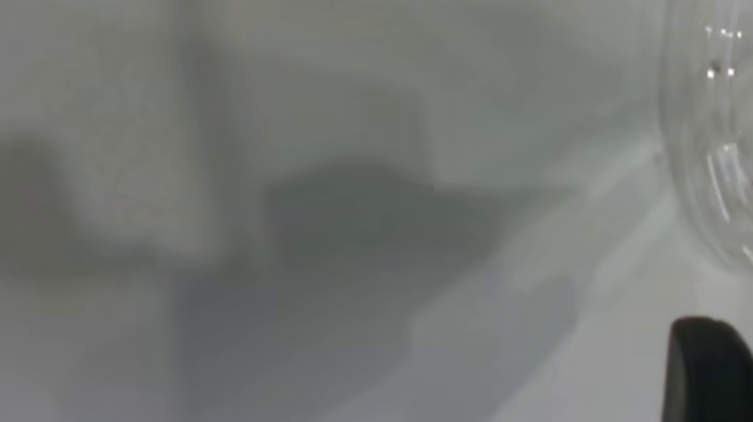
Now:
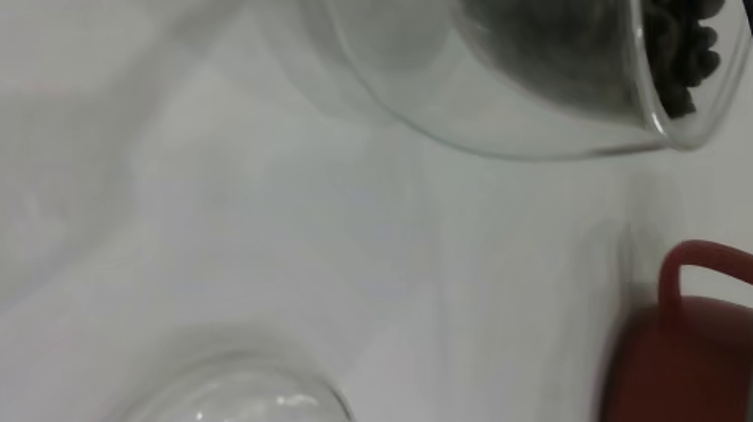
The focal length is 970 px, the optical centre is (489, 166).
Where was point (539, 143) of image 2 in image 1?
out of view
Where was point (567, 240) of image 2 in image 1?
out of view
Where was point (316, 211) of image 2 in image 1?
out of view
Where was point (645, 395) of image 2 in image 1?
out of view
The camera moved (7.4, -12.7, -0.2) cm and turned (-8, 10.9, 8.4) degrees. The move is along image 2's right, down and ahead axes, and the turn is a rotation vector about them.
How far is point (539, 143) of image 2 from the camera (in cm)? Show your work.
In image 1: out of view, so can't triangulate
Depth ≈ 31.8 cm
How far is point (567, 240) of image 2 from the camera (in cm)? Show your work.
In image 1: out of view, so can't triangulate
Depth ≈ 35.0 cm
